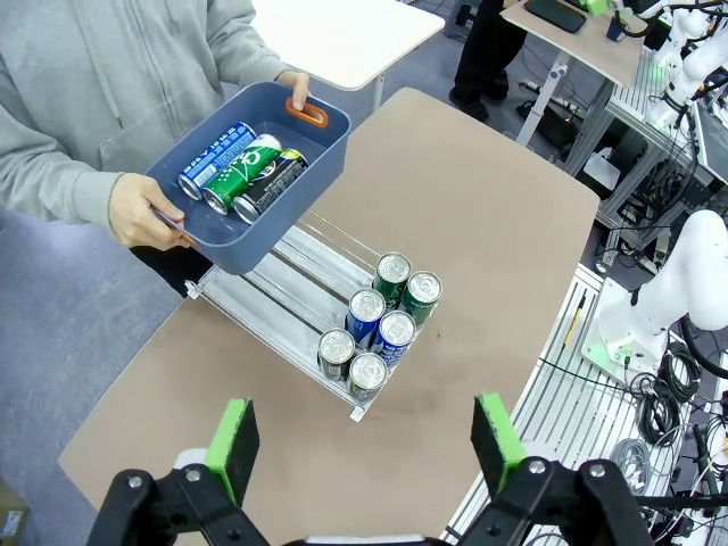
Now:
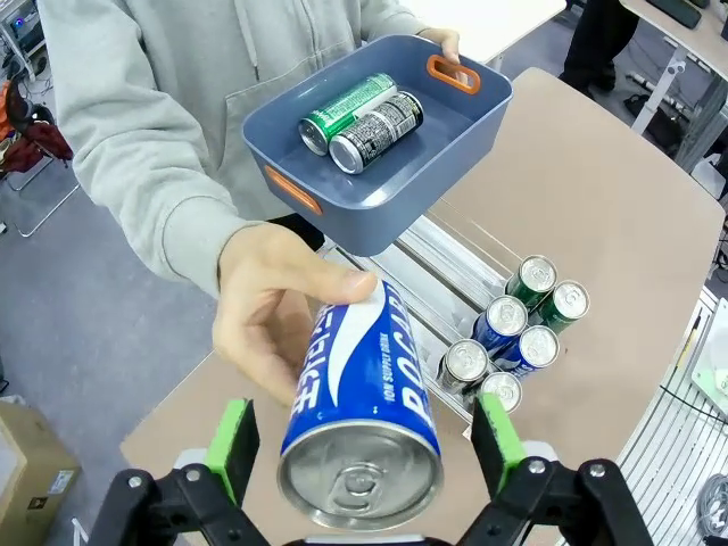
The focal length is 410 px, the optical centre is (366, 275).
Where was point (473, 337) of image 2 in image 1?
[345, 328]
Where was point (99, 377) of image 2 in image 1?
[34, 417]
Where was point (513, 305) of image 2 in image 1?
[372, 295]
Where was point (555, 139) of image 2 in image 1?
[423, 151]
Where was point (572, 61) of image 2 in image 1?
[461, 76]
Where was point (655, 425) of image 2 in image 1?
[549, 399]
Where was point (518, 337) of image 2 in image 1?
[378, 321]
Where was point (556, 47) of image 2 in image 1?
[448, 62]
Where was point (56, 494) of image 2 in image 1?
[9, 536]
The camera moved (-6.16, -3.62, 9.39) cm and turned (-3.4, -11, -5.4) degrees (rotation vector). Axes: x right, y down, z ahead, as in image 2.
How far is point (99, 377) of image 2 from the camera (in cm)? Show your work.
In image 1: (34, 417)
Lens distortion: too large to triangulate
Depth by eye ≈ 147.7 cm
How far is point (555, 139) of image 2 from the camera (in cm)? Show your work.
In image 1: (423, 151)
Lens distortion: too large to triangulate
Depth by eye ≈ 75.8 cm
